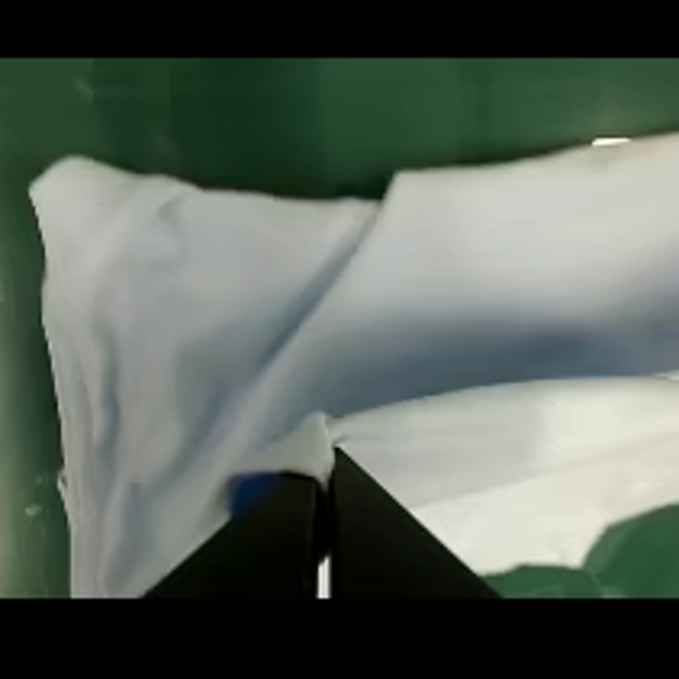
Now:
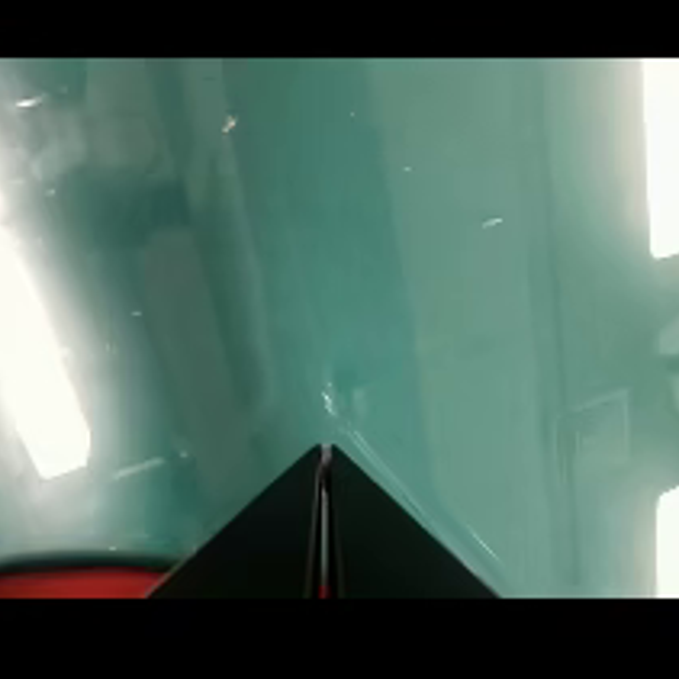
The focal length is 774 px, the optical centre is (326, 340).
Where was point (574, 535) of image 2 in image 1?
out of view
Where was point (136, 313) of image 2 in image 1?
out of view
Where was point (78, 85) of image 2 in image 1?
out of view
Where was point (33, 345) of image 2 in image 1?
out of view
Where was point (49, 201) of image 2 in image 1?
out of view
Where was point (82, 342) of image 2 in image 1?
out of view
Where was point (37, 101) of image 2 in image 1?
out of view
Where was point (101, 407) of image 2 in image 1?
out of view
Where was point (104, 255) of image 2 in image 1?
out of view
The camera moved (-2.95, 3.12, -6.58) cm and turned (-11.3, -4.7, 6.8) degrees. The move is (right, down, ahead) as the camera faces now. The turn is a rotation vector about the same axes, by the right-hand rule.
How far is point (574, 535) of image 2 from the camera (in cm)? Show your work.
Same point in image 1: out of view, so can't triangulate
Depth ≈ 47.0 cm
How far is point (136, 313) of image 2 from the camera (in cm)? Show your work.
Same point in image 1: out of view, so can't triangulate
Depth ≈ 34.5 cm
